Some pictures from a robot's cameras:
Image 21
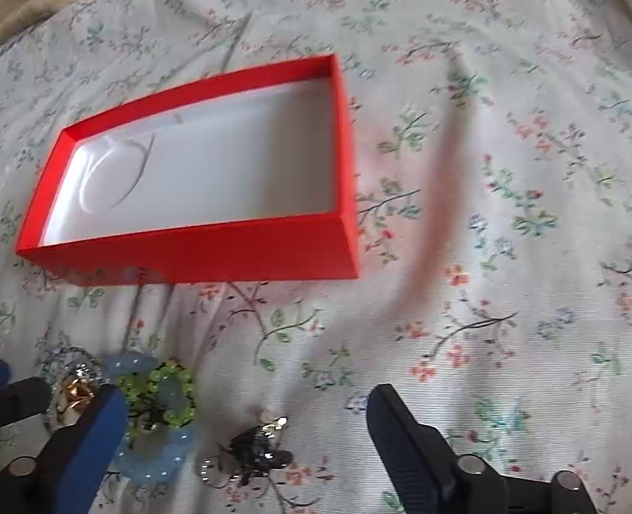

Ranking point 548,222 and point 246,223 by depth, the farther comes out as point 548,222.
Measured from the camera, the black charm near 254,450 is 13.1 cm away.
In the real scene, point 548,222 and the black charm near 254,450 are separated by 18.0 cm, point to point.
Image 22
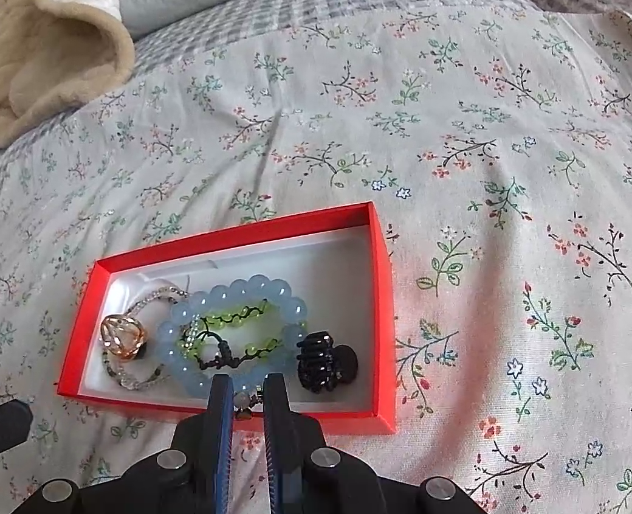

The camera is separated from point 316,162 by 27.4 cm.
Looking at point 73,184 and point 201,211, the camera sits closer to point 201,211.
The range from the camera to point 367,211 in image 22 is 16.5 cm.
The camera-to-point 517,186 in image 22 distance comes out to 20.9 cm.
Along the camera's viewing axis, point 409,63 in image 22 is 31.9 cm out.
